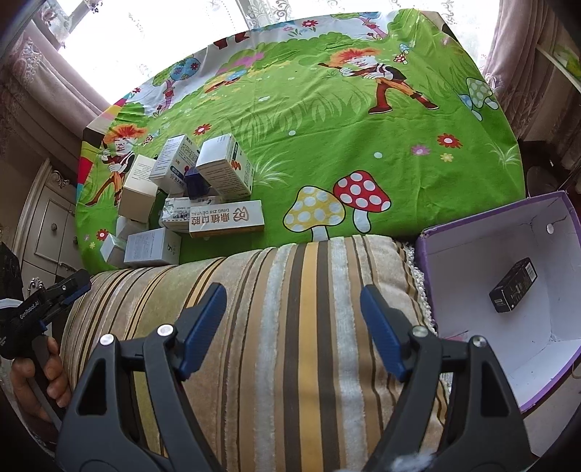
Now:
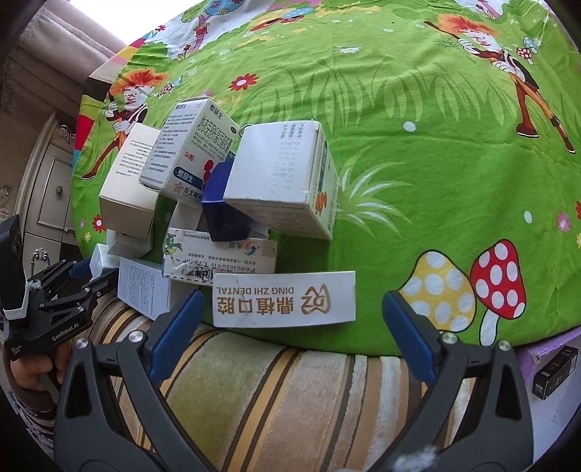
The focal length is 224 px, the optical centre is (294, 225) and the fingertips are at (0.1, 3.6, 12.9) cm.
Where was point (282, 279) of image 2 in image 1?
[223, 206]
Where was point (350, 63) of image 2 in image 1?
[263, 107]
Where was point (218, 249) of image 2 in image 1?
[192, 203]
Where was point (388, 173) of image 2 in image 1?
[279, 158]
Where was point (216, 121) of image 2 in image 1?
[190, 146]
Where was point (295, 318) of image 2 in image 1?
[230, 223]
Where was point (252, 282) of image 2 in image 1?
[209, 208]
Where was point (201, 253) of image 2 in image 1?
[183, 206]
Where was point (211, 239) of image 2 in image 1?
[189, 198]
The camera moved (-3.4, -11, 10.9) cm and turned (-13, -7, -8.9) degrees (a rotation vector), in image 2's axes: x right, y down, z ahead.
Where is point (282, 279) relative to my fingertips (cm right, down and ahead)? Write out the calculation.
Match in image 1: (223, 206)
Lens distortion: small
Corrected for the turn = (223, 206) rotated by (13, 7, 8.9) degrees = (257, 145)
Disparity in y = 145 − 279 = -134 px
Pixels from centre = 145 − 225 = -80 px
Depth = (focal length × move down − pixels from centre × move ahead) / disparity = (224 × (-11) − (-80) × 10.9) / (-134) = (-2464 − (-872)) / (-134) = -1592 / (-134) = 11.9 cm
Right of the camera = (x − centre x) × depth / focal length = (282 − 294) × 11.9 / 224 = -0.6 cm
Down from the camera = (y − centre y) × depth / focal length = (279 − 225) × 11.9 / 224 = 2.9 cm
From the fingertips = (right, down, depth) − fingertips = (-0.6, 2.9, 11.9) − (0.1, 3.6, 12.9) = (-0.7, -0.7, -1.0) cm
If I closed now, would that point be between the fingertips? yes
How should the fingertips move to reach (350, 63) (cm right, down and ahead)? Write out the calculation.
Match in image 1: (263, 107)
Lens distortion: too large to triangulate
Estimated depth ≈ 17.8 cm
Right of the camera ≈ 5.7 cm
Down from the camera ≈ -16.5 cm
From the fingertips = (right, down, depth) − fingertips = (5.7, -16.5, 17.8) − (0.1, 3.6, 12.9) = (5.6, -20.1, 4.9) cm
If I closed now, would that point be between the fingertips? no
